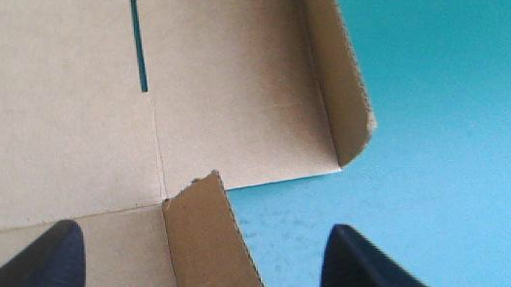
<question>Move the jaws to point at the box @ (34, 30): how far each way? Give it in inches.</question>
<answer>left by 3.6, up by 1.2</answer>
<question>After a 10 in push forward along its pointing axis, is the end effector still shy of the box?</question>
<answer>No.</answer>
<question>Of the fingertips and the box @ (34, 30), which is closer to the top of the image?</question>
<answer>The box @ (34, 30).</answer>
